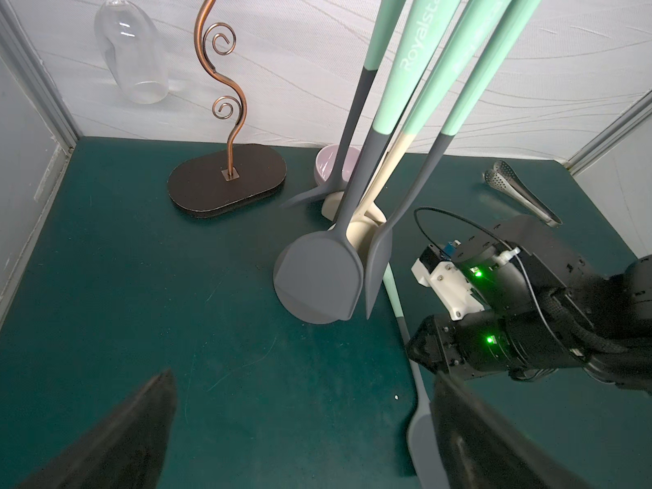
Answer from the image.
Prompt: Which is further off, the surface at [581, 318] or the surface at [499, 345]?
Response: the surface at [499, 345]

Prompt: how far is the surface at [581, 318] from the surface at [499, 345] in real life
Answer in cm.
Response: 6.4 cm

Prompt: What's the camera depth reading for the surface at [523, 421] in cm?
Response: 40.7 cm

Prompt: Could you estimate how far the surface at [221, 309] is from the camera in cm?
Response: 38.5 cm

Prompt: Which is the far one, the surface at [476, 430] or the surface at [141, 131]?
Response: the surface at [141, 131]

Prompt: Guess how far the surface at [198, 382] is from the lens. Answer in cm.
Response: 33.6 cm

